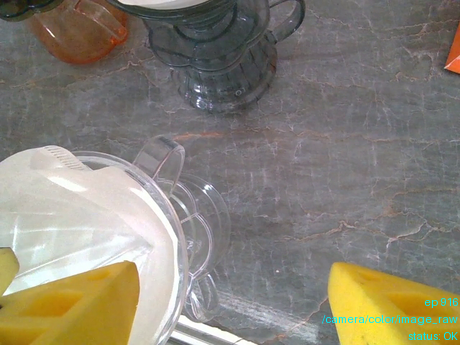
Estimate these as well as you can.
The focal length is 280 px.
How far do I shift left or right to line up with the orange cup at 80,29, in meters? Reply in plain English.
In the left-right direction, the orange cup at 80,29 is displaced from the claw by 0.150 metres left.
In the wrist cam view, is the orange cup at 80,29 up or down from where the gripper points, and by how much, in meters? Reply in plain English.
In the wrist camera image, the vertical offset of the orange cup at 80,29 from the gripper's pointing line is 0.077 metres up.
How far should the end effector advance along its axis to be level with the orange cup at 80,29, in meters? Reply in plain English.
The fingertips would come level with the orange cup at 80,29 after a forward move of 0.235 metres.
